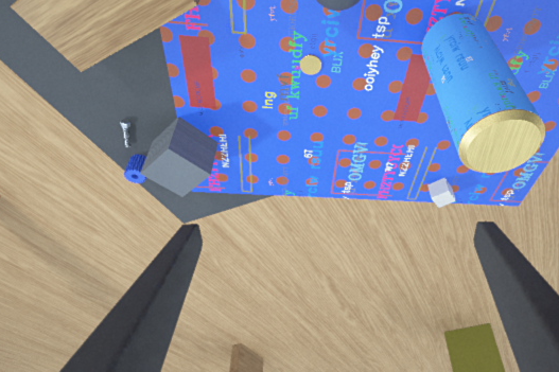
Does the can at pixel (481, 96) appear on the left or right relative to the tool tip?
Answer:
I'm going with right.
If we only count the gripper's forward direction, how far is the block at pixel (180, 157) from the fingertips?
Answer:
251 millimeters in the pointing direction.
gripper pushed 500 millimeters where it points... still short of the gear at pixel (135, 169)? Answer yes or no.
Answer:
no
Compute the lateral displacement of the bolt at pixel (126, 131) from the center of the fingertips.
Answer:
It's 202 millimeters left.
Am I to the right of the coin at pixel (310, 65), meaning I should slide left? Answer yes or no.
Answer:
yes
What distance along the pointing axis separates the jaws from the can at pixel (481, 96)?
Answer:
Looks like 170 millimeters.
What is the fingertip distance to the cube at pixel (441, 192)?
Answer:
That's about 386 millimeters.
